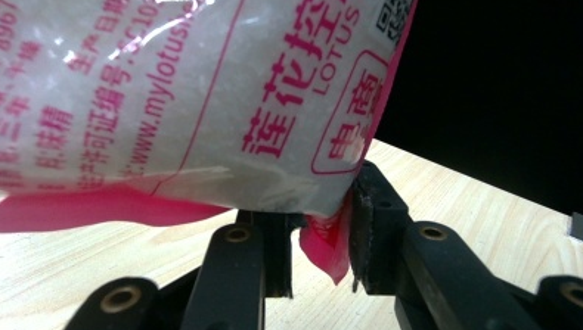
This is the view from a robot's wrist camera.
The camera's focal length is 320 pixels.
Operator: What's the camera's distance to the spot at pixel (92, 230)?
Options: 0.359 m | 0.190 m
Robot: 0.190 m
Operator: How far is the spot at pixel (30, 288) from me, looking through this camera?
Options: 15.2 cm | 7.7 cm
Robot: 15.2 cm
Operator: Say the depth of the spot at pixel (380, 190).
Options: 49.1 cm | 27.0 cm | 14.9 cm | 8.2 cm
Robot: 8.2 cm
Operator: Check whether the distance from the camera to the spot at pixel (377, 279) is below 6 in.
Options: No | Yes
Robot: Yes
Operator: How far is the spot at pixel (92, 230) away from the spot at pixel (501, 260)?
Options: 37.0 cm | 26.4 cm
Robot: 26.4 cm
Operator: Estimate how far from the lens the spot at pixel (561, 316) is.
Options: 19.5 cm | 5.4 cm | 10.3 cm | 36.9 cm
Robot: 5.4 cm
